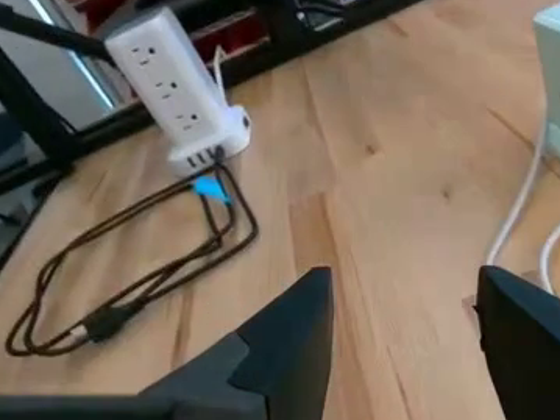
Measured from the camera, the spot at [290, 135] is 19.9 inches away.
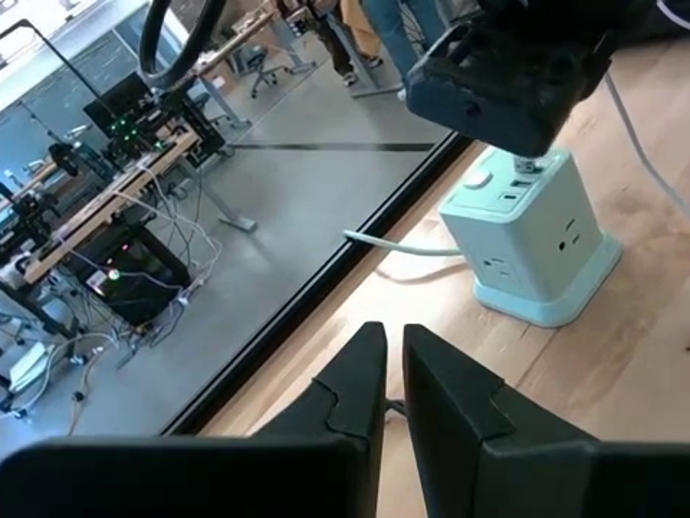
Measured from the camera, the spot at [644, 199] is 12.8 inches away.
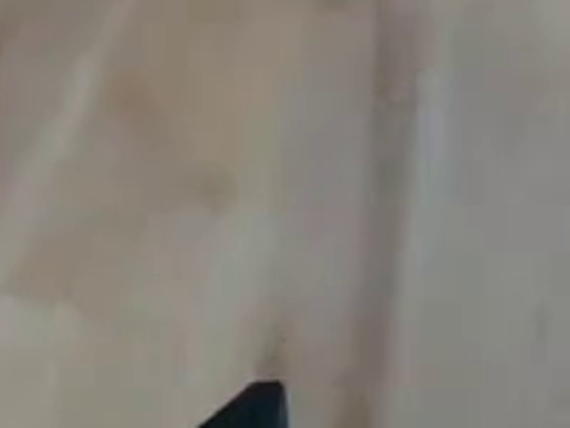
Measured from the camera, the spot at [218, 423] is 3.6 inches away.
